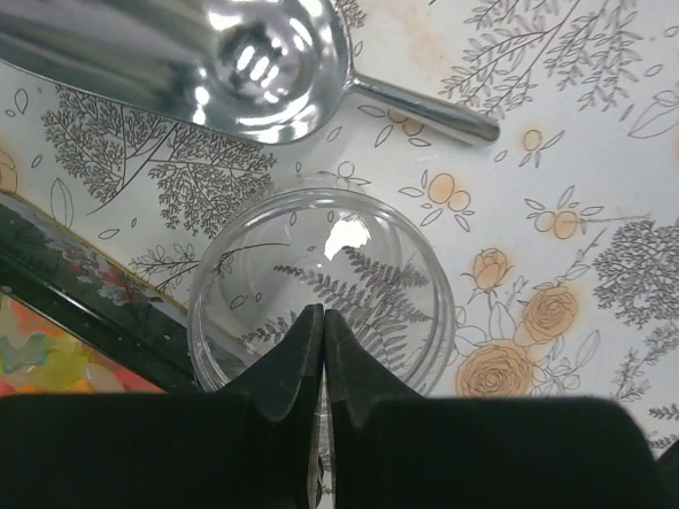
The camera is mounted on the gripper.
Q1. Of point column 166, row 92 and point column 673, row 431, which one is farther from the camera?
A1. Point column 673, row 431 is deeper.

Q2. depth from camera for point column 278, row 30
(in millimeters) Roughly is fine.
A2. Roughly 149 millimetres.

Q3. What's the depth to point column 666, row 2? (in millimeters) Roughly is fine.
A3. It's about 184 millimetres away.

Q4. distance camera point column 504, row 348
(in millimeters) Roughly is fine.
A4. I'd estimate 217 millimetres.

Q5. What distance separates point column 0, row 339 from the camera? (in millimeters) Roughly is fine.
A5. Around 171 millimetres.

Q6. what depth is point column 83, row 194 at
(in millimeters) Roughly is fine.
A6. Maybe 175 millimetres.

